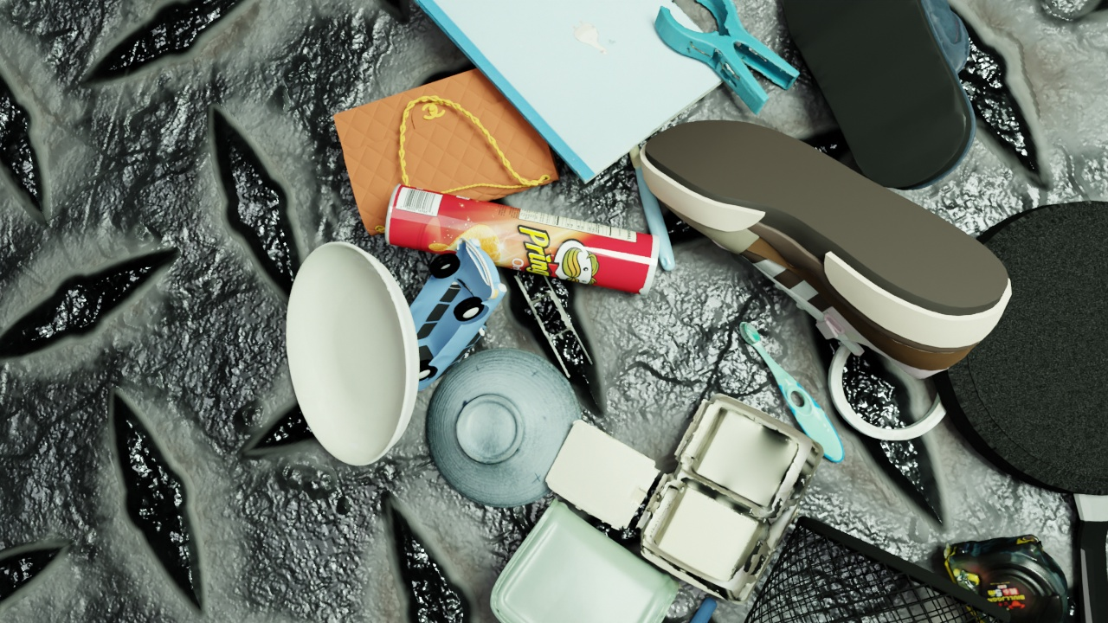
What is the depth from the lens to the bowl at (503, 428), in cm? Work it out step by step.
Edges: (503, 348), (503, 507)
Actual span across the line of sight ≈ 13.1 cm
Span in pixels = 507 − 348 = 159 px
Focal length ≈ 790 px
Depth = focal length × actual span ÷ span in pixels = 790 × 13.1 ÷ 159 = 65.1 cm
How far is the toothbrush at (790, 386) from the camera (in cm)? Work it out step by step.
Edges: (747, 322), (840, 461)
Actual span across the line of sight ≈ 13.5 cm
Span in pixels = √((840 − 747)² + (461 − 322)²) = 167 px
Depth = focal length × actual span ÷ span in pixels = 790 × 13.5 ÷ 167 = 63.9 cm
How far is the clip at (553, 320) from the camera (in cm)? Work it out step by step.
Edges: (528, 272), (587, 380)
Actual span across the line of sight ≈ 10.2 cm
Span in pixels = √((587 − 528)² + (380 − 272)²) = 123 px
Depth = focal length × actual span ÷ span in pixels = 790 × 10.2 ÷ 123 = 65.5 cm
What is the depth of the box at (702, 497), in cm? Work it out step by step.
Edges: (572, 422), (783, 533)
Actual span across the line of sight ≈ 18.8 cm
Span in pixels = √((783 − 572)² + (533 − 422)²) = 238 px
Depth = focal length × actual span ÷ span in pixels = 790 × 18.8 ÷ 238 = 62.4 cm
